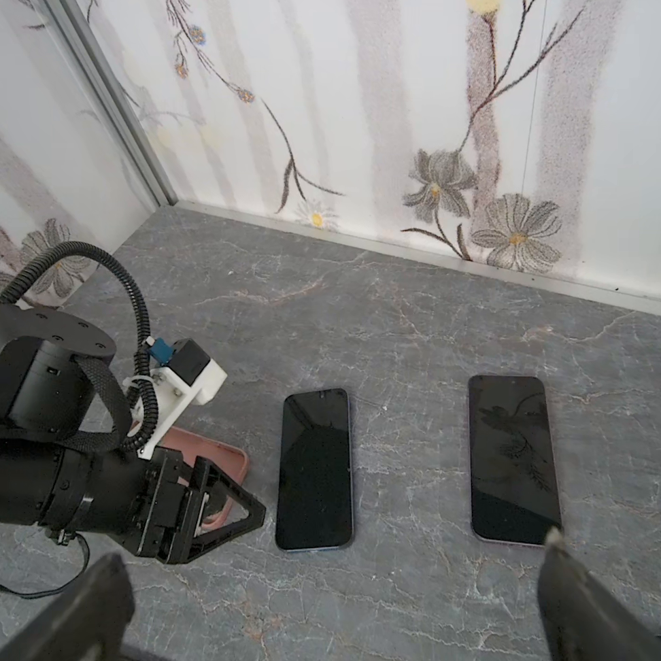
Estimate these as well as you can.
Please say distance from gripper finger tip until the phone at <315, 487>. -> Around 347 mm to the phone at <315, 487>.
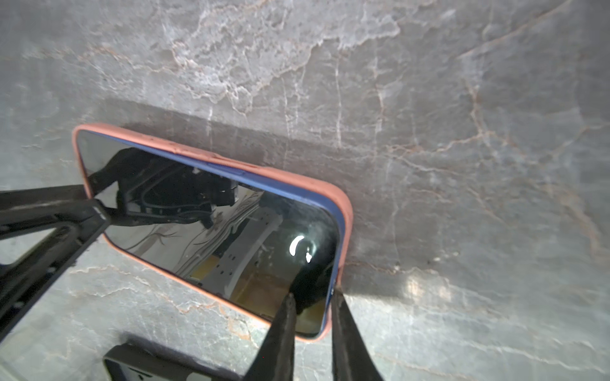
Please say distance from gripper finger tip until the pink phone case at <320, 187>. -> Around 50 mm to the pink phone case at <320, 187>.
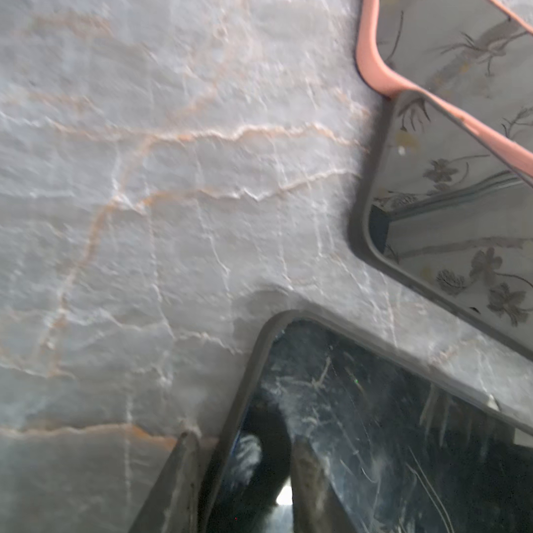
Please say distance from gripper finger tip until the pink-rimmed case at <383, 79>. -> Around 143 mm to the pink-rimmed case at <383, 79>.
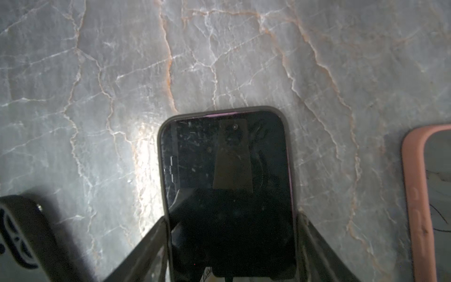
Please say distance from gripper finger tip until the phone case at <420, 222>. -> Around 109 mm to the phone case at <420, 222>.
